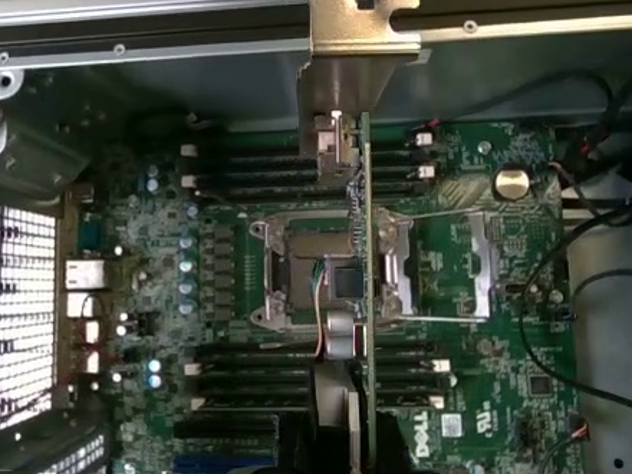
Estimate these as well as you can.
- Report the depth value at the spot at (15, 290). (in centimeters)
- about 28.4 cm
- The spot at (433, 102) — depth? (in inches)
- about 12.7 in
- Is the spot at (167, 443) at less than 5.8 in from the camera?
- no
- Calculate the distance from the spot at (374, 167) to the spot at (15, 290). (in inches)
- about 8.6 in
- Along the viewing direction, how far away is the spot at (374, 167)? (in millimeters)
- about 360 mm
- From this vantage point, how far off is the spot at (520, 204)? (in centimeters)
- about 35.6 cm
